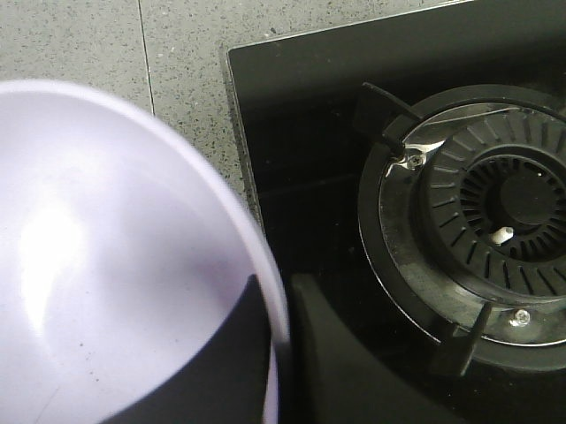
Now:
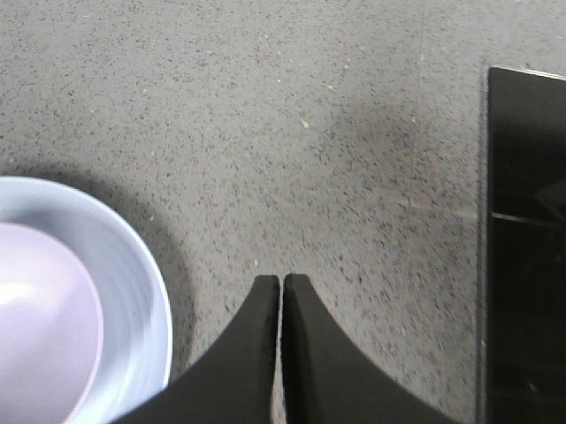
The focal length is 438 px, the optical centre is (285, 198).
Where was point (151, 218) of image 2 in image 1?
out of view
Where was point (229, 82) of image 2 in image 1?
out of view
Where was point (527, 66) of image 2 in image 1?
[271, 32]
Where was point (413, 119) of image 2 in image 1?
hidden
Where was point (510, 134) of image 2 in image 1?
[265, 121]
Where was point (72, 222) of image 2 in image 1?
out of view
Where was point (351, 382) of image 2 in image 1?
on the gripper
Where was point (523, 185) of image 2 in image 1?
[292, 174]
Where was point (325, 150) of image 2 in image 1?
hidden
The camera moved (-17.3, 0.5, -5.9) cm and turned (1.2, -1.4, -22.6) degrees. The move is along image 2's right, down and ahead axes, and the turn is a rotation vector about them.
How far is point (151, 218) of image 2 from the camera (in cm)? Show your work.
Same point in image 1: out of view, so can't triangulate
Depth by eye ≈ 31.8 cm
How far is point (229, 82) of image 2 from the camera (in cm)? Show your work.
Same point in image 1: out of view, so can't triangulate
Depth by eye ≈ 36.9 cm
